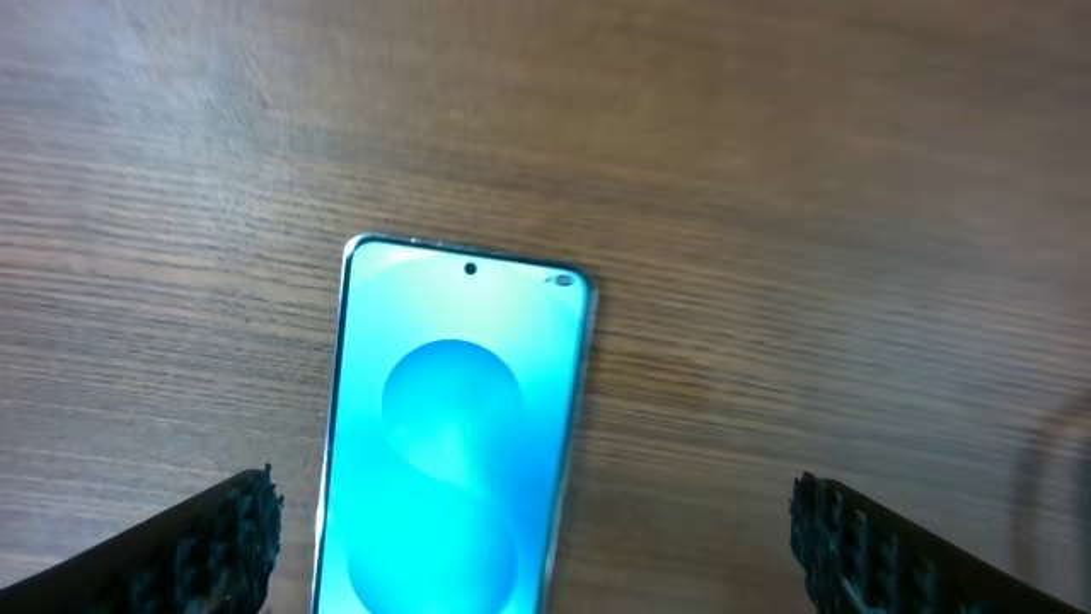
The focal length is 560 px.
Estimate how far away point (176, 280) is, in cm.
15.8
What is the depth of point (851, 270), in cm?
16.6
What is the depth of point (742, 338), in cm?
16.7
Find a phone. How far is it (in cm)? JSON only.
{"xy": [464, 330], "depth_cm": 15.9}
